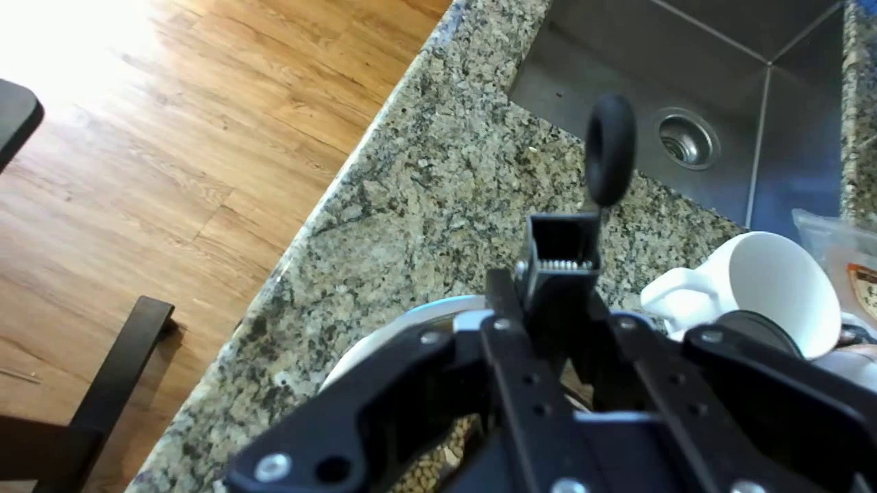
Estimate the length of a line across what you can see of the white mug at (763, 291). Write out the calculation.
True size ≈ 13.2 cm
Edges: (659, 277), (838, 302)
Size in the image = √((838 - 659)² + (302 - 277)²) = 181 px
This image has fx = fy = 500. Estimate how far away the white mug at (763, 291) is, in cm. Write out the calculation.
Distance from the camera = focal length · true size / size in the image = 500 · 13.2 / 181 = 36.5 cm
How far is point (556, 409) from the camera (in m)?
0.09
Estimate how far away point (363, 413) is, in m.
0.09
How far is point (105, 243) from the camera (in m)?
1.15
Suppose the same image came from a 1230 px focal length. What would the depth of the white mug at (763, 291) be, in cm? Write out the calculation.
Distance from the camera = focal length · true size / size in the image = 1230 · 13.2 / 181 = 89.7 cm
